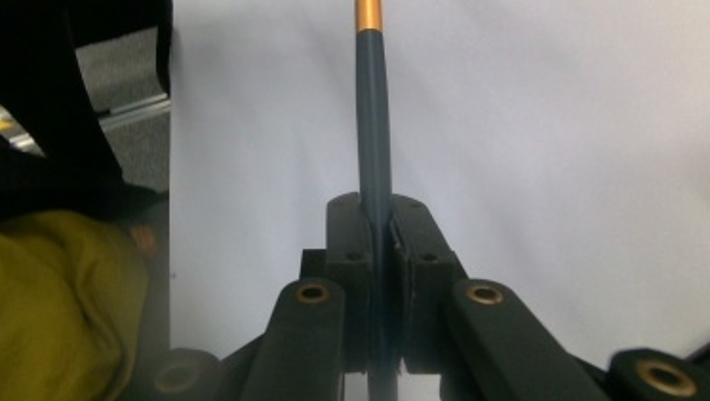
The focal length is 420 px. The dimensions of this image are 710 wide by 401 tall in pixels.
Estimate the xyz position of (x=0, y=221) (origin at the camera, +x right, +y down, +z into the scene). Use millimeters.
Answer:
(-286, 17, 318)

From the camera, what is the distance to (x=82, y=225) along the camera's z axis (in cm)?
32.8

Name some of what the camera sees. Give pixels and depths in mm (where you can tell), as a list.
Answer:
- olive cloth [29,308]: 249 mm
- handle [372,118]

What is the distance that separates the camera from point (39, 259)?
0.929ft

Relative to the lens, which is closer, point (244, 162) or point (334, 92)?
point (244, 162)

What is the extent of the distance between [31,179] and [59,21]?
0.132 m

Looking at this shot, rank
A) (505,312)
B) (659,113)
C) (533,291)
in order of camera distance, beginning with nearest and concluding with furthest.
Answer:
(505,312)
(533,291)
(659,113)

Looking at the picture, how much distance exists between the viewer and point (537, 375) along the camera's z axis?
0.168 ft

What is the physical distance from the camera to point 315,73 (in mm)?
277

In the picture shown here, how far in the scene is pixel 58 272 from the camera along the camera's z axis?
282 millimetres

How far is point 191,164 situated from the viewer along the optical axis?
0.794 feet

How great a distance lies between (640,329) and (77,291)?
323 mm

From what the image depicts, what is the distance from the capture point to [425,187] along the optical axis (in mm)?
215

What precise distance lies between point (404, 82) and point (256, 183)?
11.3 cm

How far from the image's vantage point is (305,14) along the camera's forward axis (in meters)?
0.320

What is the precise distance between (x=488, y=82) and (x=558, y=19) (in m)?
0.080

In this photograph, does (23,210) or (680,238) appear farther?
(23,210)

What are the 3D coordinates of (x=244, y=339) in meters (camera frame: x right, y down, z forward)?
(-0.048, 0.061, 0.178)
